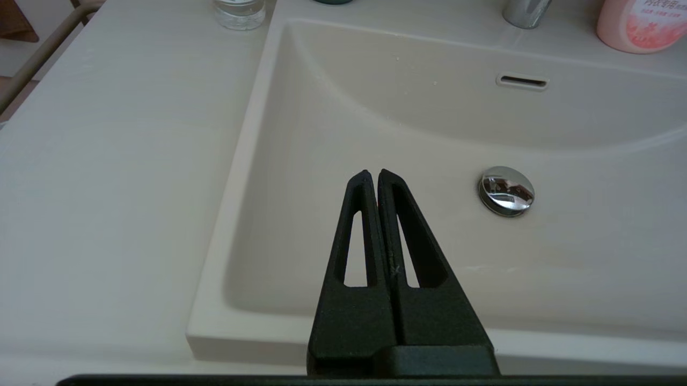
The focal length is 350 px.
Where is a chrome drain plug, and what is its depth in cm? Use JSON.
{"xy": [504, 186], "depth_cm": 44.0}
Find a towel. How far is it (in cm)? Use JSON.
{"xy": [11, 31], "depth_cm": 57.8}
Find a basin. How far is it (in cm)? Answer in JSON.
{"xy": [411, 90], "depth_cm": 44.4}
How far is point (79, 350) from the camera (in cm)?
25.8
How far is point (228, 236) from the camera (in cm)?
23.6
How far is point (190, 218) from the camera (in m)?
0.322
